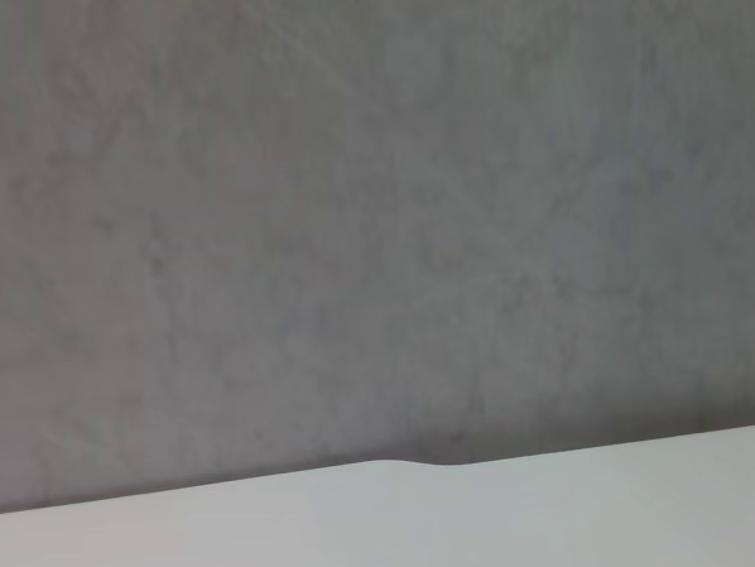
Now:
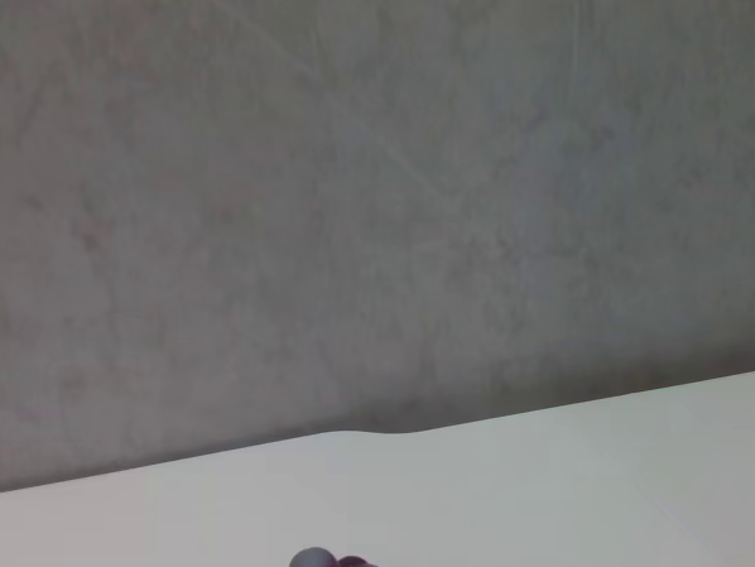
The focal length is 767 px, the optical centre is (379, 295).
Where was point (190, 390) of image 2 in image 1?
[242, 413]
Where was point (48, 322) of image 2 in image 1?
[111, 341]
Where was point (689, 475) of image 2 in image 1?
[742, 522]
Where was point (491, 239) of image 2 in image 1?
[544, 276]
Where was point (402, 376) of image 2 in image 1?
[449, 408]
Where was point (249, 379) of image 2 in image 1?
[300, 404]
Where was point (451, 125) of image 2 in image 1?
[509, 164]
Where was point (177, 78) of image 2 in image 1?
[247, 112]
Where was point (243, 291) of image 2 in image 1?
[298, 318]
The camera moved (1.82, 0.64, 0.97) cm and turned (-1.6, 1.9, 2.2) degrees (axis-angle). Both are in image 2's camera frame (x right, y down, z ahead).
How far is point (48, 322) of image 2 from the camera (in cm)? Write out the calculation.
In image 1: (111, 341)
Lens distortion: small
Without the rotation = (111, 341) rotated by (1.6, -1.9, -2.2) degrees = (84, 331)
Shift in x = 84 - 48 = 36 px
Pixels from centre = 84 - 379 = -295 px
Depth = (focal length * move right - pixels from centre * move ahead) / shift = (767 * 1.82 - (-295) * 0.97) / 36 = (1395.94 - (-286.15)) / 36 = 1682.09 / 36 = 46.7 cm
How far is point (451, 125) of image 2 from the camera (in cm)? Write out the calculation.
In image 1: (509, 164)
Lens distortion: small
Without the rotation = (509, 164) rotated by (1.6, -1.9, -2.2) degrees = (478, 138)
Shift in x = 478 - 451 = 27 px
Pixels from centre = 478 - 379 = 99 px
Depth = (focal length * move right - pixels from centre * move ahead) / shift = (767 * 1.82 - 99 * 0.97) / 27 = (1395.94 - 96.03) / 27 = 1299.91 / 27 = 48.1 cm
